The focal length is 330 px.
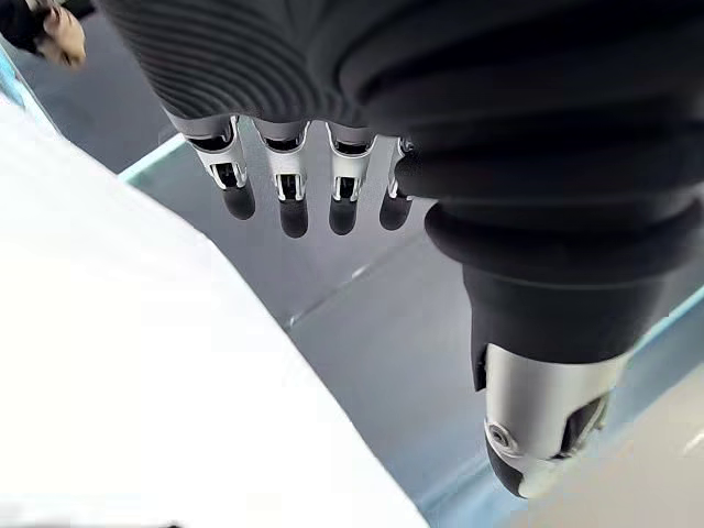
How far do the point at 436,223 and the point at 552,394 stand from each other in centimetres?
4.3

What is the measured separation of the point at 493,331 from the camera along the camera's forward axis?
2.89 inches

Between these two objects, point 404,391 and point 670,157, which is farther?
point 404,391

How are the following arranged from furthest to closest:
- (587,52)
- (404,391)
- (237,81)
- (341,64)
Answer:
(404,391)
(237,81)
(341,64)
(587,52)

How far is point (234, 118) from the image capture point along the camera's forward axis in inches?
5.34

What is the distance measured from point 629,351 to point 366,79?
71 millimetres

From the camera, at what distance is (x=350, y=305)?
121.9 centimetres

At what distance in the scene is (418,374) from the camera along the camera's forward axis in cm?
114.6

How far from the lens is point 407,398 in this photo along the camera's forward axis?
114.2 centimetres

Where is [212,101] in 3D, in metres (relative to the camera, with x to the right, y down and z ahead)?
(-0.043, -0.050, 0.096)

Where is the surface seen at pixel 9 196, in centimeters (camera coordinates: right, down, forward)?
(-26.9, -6.0, 25.2)

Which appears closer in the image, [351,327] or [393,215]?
[393,215]

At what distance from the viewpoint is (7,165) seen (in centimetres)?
27.6

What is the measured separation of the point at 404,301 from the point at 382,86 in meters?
1.141

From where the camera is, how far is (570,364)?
65 mm

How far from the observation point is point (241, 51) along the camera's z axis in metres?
0.071

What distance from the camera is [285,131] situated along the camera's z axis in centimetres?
13.0

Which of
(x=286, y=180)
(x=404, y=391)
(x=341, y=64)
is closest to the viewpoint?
(x=341, y=64)

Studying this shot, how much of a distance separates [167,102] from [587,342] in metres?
0.127

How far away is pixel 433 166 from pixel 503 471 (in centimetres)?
8.6

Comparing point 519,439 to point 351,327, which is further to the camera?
point 351,327

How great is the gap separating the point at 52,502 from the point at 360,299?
1095 mm

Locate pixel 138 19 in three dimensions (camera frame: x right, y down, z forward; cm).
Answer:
(-4.4, -5.0, 6.5)
